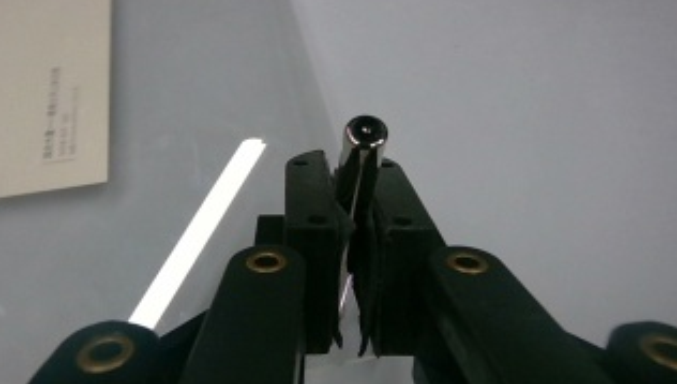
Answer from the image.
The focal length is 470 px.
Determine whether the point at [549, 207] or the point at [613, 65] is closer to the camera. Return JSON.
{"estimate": "point at [549, 207]"}
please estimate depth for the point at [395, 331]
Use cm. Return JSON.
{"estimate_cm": 8.7}
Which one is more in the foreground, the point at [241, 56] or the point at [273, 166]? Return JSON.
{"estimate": "point at [273, 166]"}
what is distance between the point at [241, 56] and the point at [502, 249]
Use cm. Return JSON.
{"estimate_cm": 11.8}
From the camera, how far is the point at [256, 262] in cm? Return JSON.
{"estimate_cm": 7.7}
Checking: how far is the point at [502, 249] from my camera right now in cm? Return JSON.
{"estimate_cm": 14.5}
